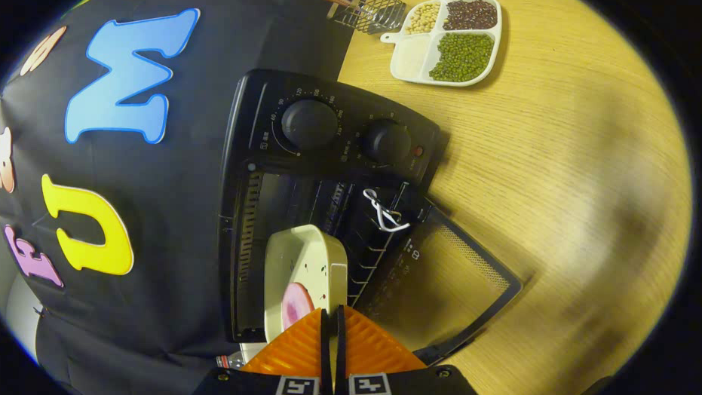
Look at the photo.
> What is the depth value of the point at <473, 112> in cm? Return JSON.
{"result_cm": 18.6}
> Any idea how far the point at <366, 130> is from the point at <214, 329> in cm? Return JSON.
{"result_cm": 89.1}
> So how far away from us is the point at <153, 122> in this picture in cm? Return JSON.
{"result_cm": 32.2}
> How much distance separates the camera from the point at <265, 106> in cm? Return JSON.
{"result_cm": 13.4}
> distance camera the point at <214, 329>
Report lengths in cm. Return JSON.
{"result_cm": 63.4}
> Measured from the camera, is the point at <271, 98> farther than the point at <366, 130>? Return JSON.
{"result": false}
